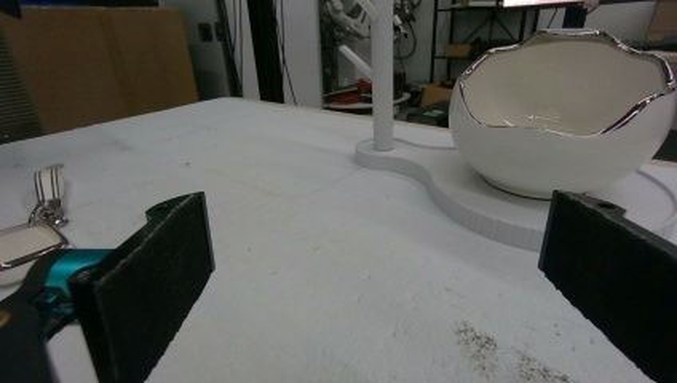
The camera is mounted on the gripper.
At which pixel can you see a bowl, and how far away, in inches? (562, 120), 11 in
